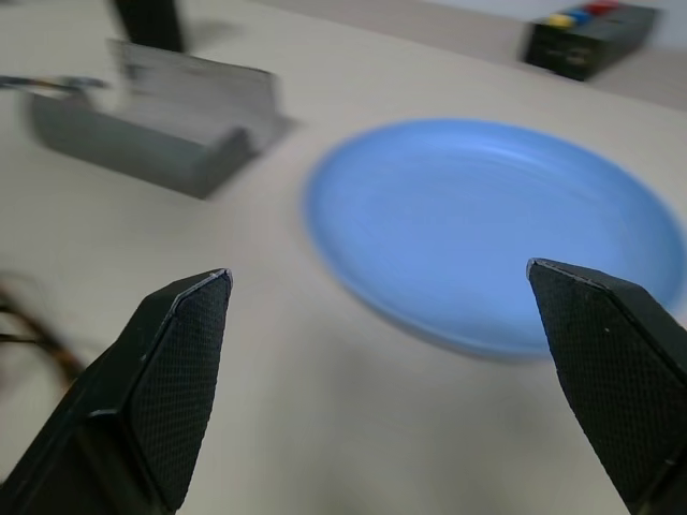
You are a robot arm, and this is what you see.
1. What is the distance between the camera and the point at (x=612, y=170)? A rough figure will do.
26 cm.
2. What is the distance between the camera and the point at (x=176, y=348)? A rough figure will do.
7 cm.
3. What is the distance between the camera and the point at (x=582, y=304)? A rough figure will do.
8 cm.
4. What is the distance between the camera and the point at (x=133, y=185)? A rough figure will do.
28 cm.
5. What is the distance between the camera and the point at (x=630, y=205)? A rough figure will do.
24 cm.
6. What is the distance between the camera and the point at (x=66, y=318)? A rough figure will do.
20 cm.
